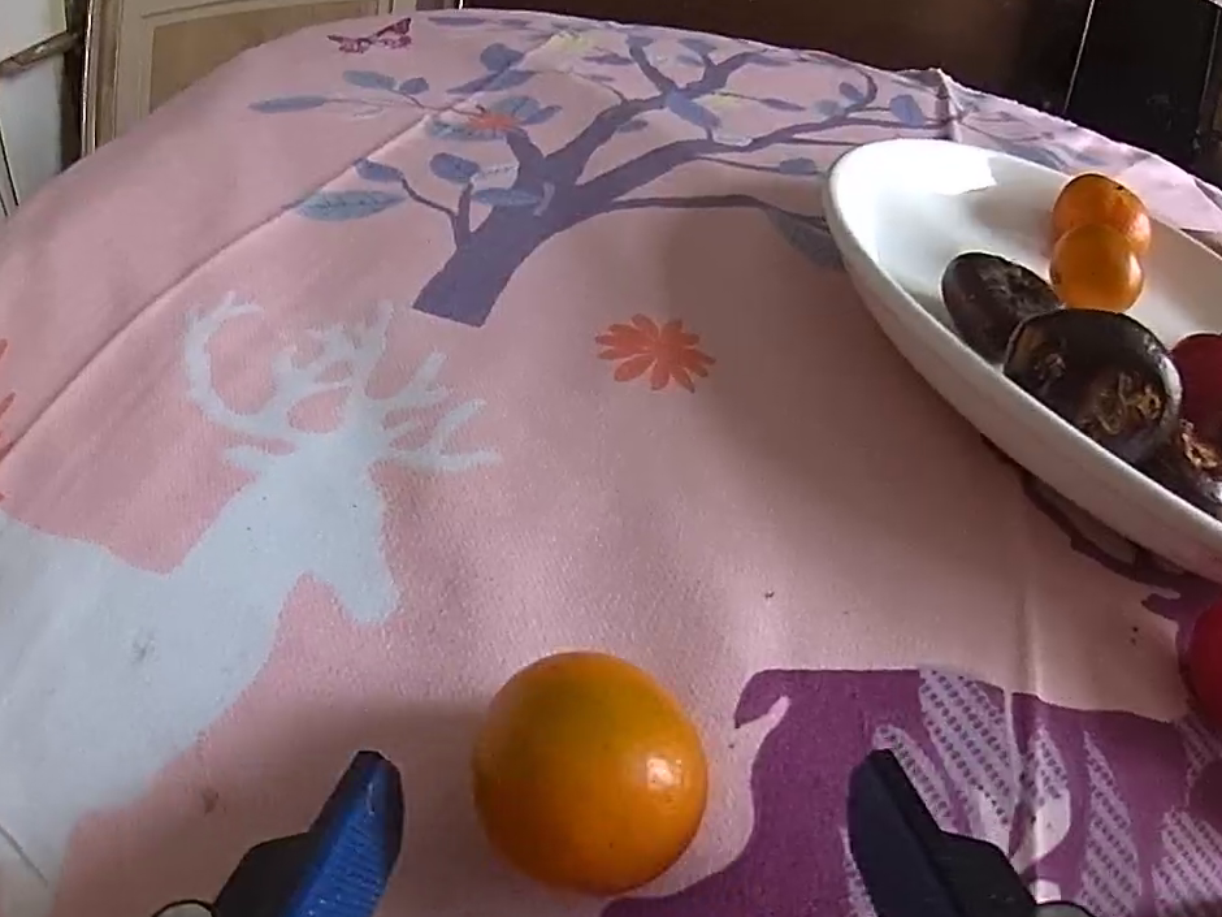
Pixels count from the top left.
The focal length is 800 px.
Query: Would the robot find the bigger orange seen at 586,756 too wide for its fingers, which open to 0.07 meters?
Result: nope
Query: Find the bigger orange seen at 586,756 in the image. Is the white plate seen at 911,204 to the right or left of it?
Result: right
Query: The white plate seen at 911,204 is the goal; which way does the bigger orange seen at 586,756 move relative to the camera: farther or closer?
Result: farther
Query: Which vertical direction in the frame gets the white plate seen at 911,204 over to the bigger orange seen at 586,756?
Result: down
